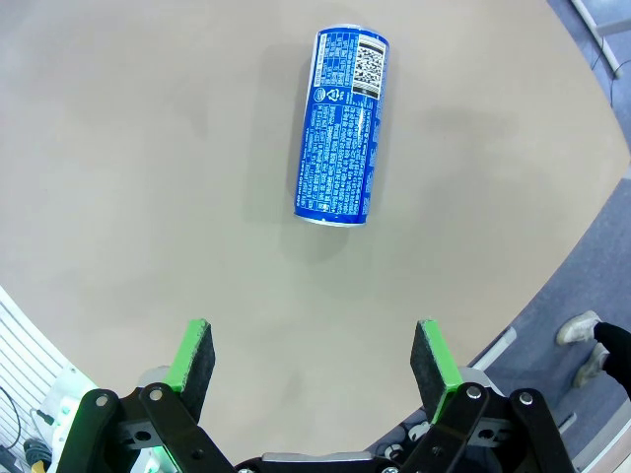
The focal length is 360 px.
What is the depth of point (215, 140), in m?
0.260
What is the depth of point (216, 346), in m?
0.298
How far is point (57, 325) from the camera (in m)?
0.277
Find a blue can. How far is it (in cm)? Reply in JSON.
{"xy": [349, 61], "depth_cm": 20.8}
